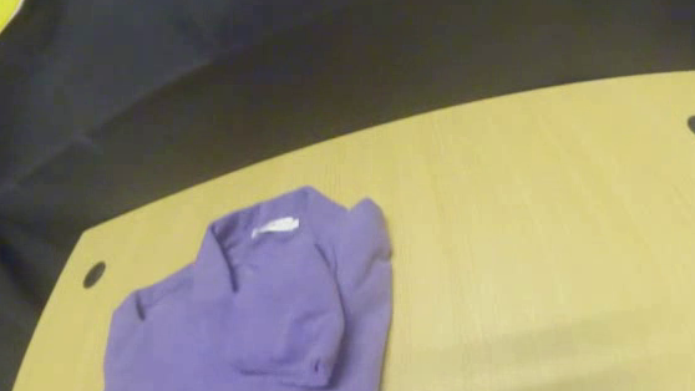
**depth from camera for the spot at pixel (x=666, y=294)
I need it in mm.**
210 mm

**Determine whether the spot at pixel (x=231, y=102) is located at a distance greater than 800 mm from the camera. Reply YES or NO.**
NO

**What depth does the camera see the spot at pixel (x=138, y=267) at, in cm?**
48.9 cm

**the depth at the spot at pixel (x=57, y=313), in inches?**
19.5 in

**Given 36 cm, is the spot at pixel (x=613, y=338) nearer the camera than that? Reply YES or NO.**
YES

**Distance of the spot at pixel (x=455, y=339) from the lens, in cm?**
25.4 cm

